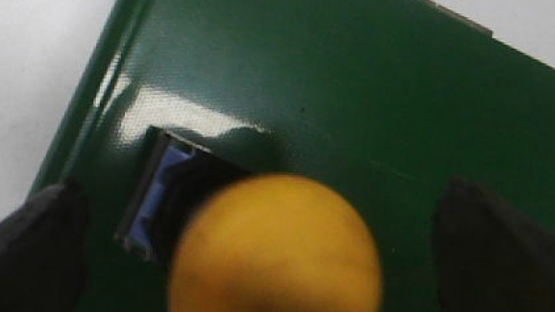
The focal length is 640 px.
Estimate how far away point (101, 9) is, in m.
0.24
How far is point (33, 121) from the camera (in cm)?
23.7
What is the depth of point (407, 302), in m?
0.20
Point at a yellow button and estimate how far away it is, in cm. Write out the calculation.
Position in the image: (274, 288)
Endpoints: (168, 290), (380, 290)
Apparent span = 380 - 168 = 212 px
Real span ≈ 4.3 cm
Depth = focal length · real span / apparent span = 640 · 4.3 / 212 = 13.0 cm
